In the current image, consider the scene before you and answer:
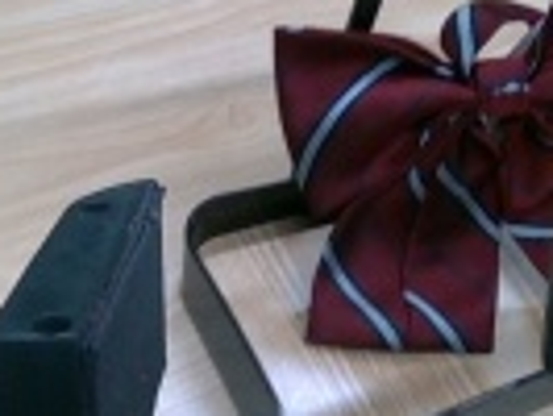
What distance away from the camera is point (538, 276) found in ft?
1.07

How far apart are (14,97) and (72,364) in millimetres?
296

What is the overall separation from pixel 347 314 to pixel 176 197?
0.275 ft

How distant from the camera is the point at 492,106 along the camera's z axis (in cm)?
26.0

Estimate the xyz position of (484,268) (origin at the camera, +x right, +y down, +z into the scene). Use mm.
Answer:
(68, 20, 298)

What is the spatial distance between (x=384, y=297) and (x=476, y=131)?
0.201ft

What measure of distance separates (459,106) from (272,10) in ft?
0.59

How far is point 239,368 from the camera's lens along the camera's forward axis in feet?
0.88

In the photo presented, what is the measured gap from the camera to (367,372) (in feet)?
0.94

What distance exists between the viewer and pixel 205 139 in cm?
35.5

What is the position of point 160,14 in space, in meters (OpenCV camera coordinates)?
(-0.052, -0.086, 0.402)

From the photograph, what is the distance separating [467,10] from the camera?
0.862 ft

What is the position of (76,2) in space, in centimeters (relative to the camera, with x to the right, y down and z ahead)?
(-8.8, -9.1, 39.8)

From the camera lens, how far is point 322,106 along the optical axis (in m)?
0.26

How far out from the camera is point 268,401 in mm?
253

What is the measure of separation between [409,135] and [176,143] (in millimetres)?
113

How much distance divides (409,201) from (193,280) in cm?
7.2

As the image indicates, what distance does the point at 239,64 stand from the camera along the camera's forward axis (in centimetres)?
38.9
